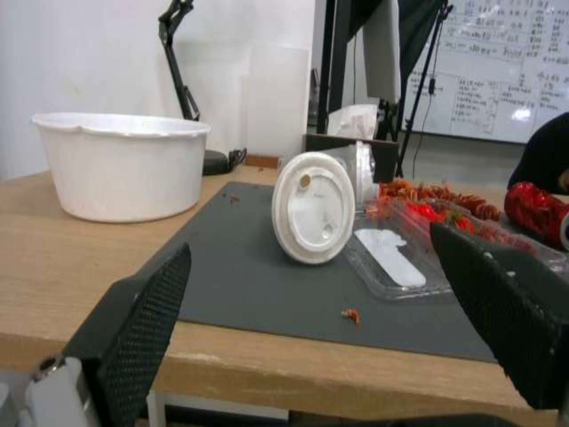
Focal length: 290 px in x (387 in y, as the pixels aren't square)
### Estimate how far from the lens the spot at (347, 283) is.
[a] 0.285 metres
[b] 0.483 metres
[a] 0.285 metres

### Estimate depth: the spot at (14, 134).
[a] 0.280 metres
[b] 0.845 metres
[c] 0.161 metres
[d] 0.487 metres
[b] 0.845 metres

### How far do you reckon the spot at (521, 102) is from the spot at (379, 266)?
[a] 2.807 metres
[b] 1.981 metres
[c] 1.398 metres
[a] 2.807 metres

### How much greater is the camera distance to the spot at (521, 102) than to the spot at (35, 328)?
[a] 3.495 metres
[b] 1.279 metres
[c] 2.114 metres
[c] 2.114 metres

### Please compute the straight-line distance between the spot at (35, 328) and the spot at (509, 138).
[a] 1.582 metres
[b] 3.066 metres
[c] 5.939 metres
[b] 3.066 metres

